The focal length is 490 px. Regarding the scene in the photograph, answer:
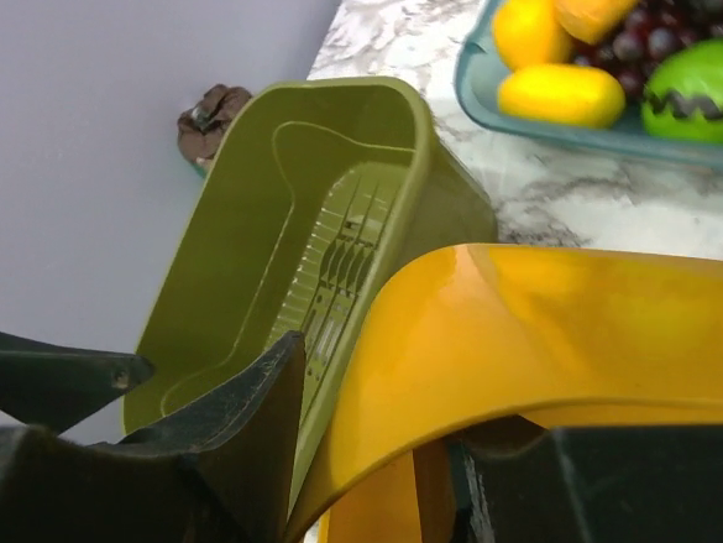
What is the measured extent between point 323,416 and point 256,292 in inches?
10.81

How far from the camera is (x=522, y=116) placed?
398mm

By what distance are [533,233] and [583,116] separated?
0.114 metres

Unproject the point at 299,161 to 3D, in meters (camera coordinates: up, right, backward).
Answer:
(0.124, -0.070, -0.552)

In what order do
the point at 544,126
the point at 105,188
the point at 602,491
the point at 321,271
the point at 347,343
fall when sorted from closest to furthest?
the point at 602,491 < the point at 347,343 < the point at 544,126 < the point at 321,271 < the point at 105,188

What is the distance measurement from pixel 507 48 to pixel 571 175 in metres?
0.124

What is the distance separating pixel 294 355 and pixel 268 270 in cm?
45.4

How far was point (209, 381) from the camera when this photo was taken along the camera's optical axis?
56.0cm

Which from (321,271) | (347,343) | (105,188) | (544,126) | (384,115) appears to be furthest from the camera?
(105,188)

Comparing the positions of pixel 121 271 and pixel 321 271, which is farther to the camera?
pixel 121 271

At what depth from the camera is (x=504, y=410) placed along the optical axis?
81mm

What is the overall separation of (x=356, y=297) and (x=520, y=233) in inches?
7.22

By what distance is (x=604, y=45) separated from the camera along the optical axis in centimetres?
38.0

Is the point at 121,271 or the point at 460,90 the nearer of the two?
the point at 460,90

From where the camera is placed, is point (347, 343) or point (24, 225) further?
point (24, 225)

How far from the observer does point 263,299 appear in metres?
0.577

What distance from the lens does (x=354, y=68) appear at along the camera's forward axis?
2.262ft

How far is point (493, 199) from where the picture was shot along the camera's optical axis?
0.476m

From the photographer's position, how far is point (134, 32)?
2.054ft

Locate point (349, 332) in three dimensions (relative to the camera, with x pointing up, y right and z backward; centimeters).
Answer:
(-4.0, -0.8, -32.2)

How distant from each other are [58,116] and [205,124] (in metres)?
0.171

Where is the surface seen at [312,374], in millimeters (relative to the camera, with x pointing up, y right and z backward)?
(-114, -55, -538)

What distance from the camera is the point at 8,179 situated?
1.901 feet
